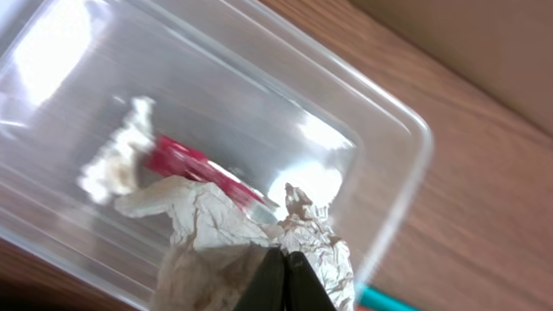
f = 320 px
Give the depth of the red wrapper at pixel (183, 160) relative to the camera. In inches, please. 10.4 inches.
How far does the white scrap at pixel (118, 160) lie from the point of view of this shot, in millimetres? Roughly 265 millimetres from the viewpoint.
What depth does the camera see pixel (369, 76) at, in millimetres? Roughly 315 millimetres from the viewpoint.
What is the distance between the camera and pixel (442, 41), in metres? Maybe 0.298 metres.
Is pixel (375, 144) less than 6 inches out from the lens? No
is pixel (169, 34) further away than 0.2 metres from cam Yes
